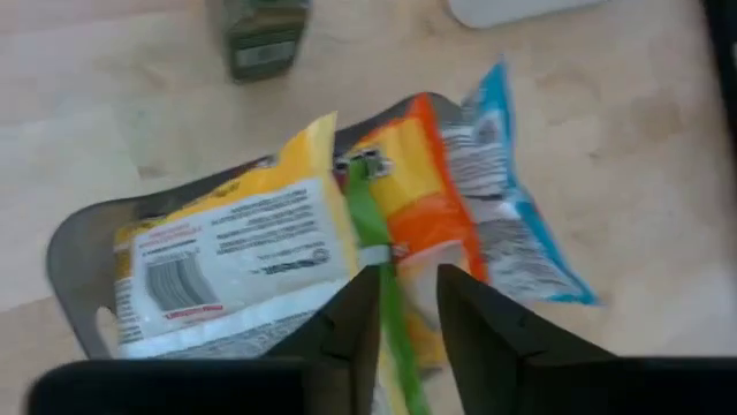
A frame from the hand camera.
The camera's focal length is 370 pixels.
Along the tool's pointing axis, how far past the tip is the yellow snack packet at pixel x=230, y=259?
1.7 cm
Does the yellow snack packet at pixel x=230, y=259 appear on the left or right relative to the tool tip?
left
